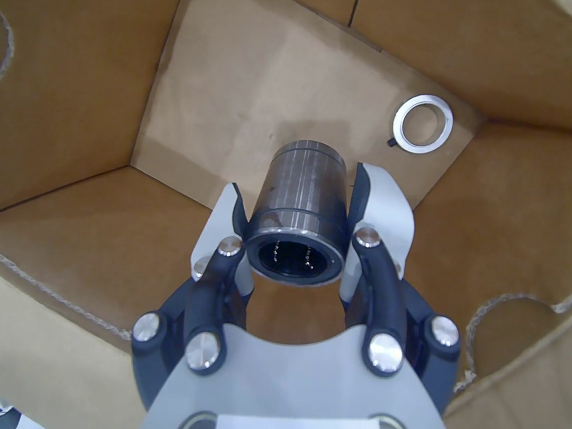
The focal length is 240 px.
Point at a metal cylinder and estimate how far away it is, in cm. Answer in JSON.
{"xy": [298, 237], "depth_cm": 9.8}
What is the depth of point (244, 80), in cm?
21.8
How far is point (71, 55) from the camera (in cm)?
14.1
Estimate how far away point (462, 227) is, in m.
0.173
